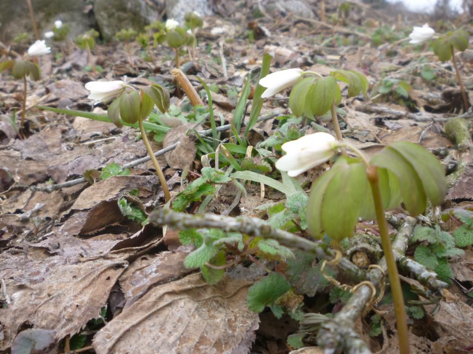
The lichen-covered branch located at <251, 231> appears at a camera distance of 14.9 cm.
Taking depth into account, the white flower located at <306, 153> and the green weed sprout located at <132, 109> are 9.5 cm apart.
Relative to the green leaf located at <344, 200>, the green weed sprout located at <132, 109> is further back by 7.7 cm.
